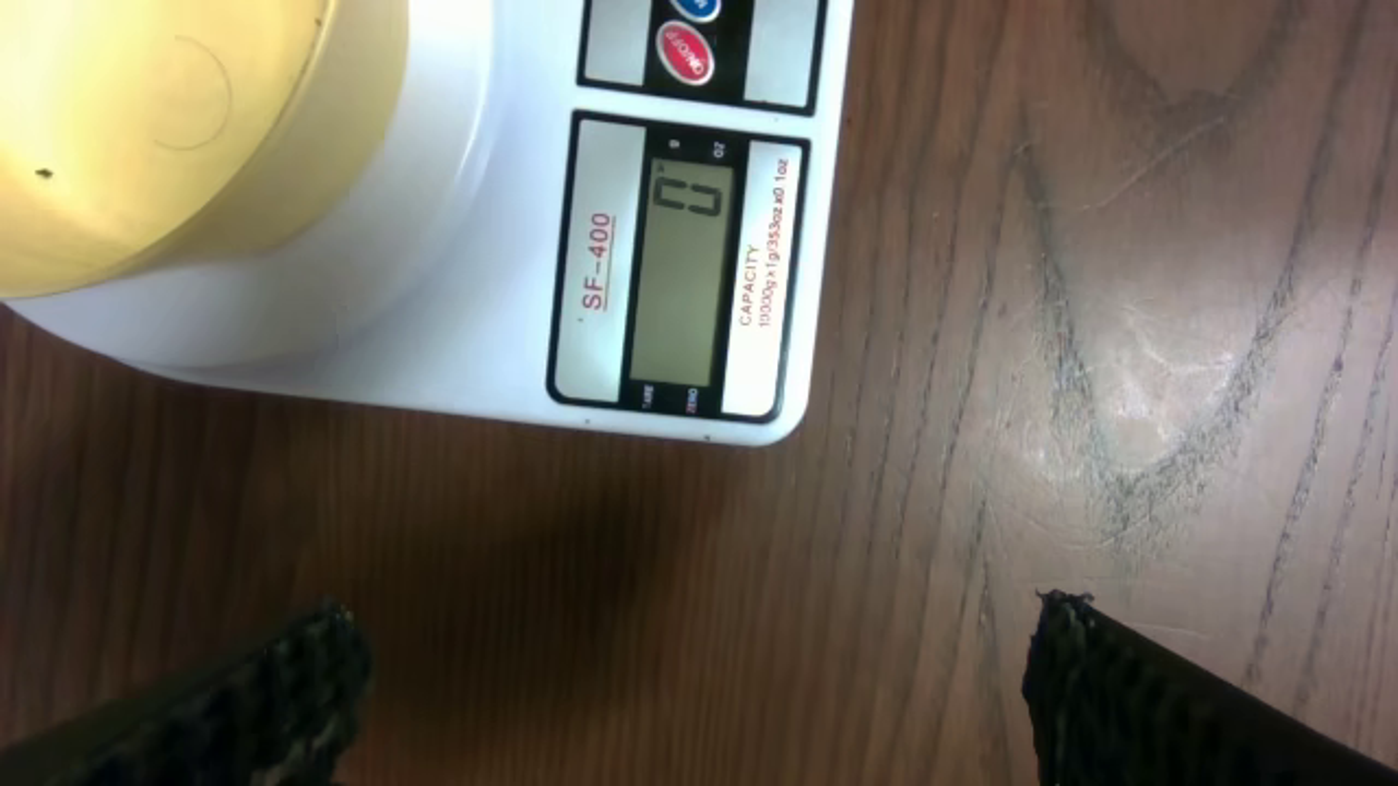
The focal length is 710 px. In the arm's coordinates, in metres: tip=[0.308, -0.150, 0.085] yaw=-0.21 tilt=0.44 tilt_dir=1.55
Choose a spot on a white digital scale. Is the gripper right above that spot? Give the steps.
White digital scale: pixel (555, 274)
Going straight down, the gripper lands at: (731, 514)
Gap right in the image: about -0.039 m
Gap up in the image: about 0.060 m
Image right, in the arm's axes = (cos(yaw), sin(yaw)) = (cos(-0.21), sin(-0.21)) = (0.978, -0.208)
Image up, in the arm's axes = (-sin(yaw), cos(yaw)) = (0.208, 0.978)
Move = gap right * image right + gap up * image up = -0.039 * (0.978, -0.208) + 0.060 * (0.208, 0.978) = (-0.026, 0.067) m
Goal = tip + move = (0.308, -0.150) + (-0.026, 0.067) = (0.282, -0.083) m
Length of the move = sqrt((-0.026)^2 + 0.067^2) = 0.072 m
Lined up (within 0.02 m)? 0.072 >= 0.02, so no
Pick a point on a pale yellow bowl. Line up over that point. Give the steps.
Pale yellow bowl: pixel (197, 110)
Going straight down, the gripper lands at: (731, 514)
Gap right in the image: about -0.112 m
Gap up in the image: about 0.092 m
Image right, in the arm's axes = (cos(yaw), sin(yaw)) = (cos(-0.21), sin(-0.21)) = (0.978, -0.208)
Image up, in the arm's axes = (-sin(yaw), cos(yaw)) = (0.208, 0.978)
Move = gap right * image right + gap up * image up = -0.112 * (0.978, -0.208) + 0.092 * (0.208, 0.978) = (-0.090, 0.113) m
Goal = tip + move = (0.308, -0.150) + (-0.090, 0.113) = (0.218, -0.037) m
Length of the move = sqrt((-0.090)^2 + 0.113^2) = 0.144 m
Lined up already (within 0.02 m)? 0.144 >= 0.02, so no
